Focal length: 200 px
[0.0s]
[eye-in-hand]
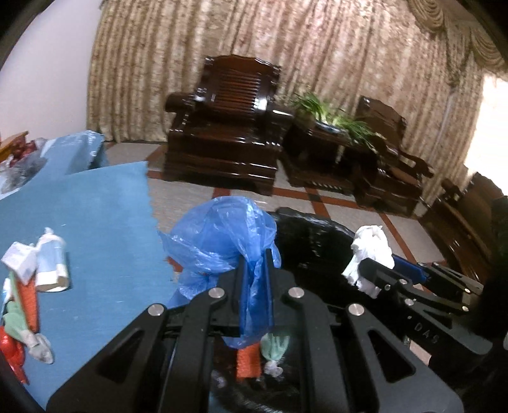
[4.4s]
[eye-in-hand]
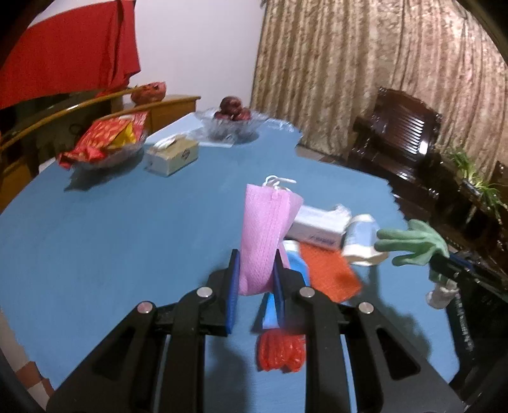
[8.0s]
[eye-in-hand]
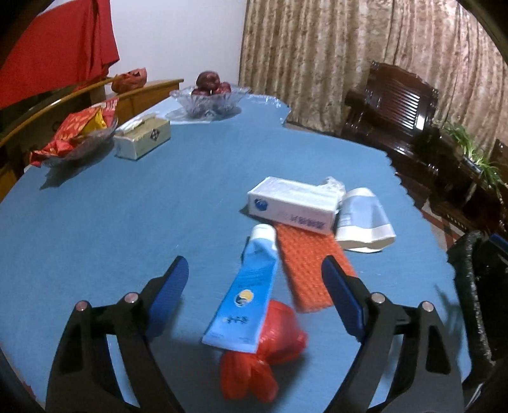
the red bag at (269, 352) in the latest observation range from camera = 0.11m
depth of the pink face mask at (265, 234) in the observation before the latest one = 0.12m
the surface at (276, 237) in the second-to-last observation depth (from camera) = 0.12m
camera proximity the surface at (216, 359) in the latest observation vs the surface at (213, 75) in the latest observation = The surface at (216, 359) in the latest observation
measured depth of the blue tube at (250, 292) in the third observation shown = 0.15m
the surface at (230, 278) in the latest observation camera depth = 0.19m
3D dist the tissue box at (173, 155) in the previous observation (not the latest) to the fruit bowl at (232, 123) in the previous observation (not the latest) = 0.24m
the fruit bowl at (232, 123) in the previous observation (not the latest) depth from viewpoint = 0.56m
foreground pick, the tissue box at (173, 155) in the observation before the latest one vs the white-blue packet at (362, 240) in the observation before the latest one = The white-blue packet
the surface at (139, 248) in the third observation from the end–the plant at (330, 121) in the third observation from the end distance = 1.58m
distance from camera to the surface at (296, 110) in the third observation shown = 2.03m
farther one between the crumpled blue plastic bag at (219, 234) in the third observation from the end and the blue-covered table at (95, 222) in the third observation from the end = The blue-covered table
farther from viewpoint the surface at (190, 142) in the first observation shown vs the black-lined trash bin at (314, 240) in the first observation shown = The surface at (190, 142) in the first observation shown
